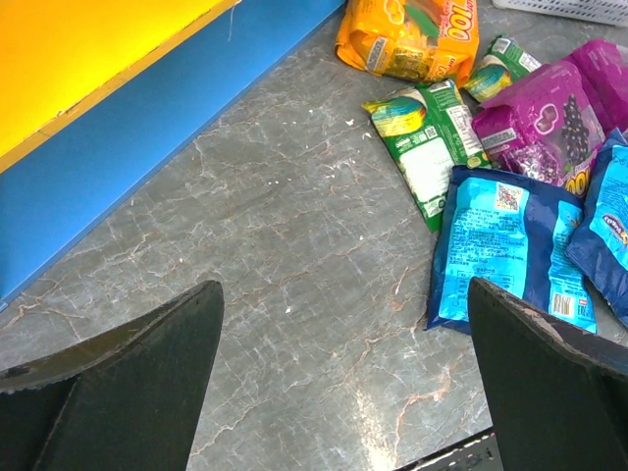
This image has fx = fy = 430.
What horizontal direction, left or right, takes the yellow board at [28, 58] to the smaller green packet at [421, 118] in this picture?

Right.

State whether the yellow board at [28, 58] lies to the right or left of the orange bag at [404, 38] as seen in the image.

Left.

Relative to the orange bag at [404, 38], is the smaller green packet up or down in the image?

Down.

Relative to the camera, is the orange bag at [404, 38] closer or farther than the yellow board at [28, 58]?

Farther.

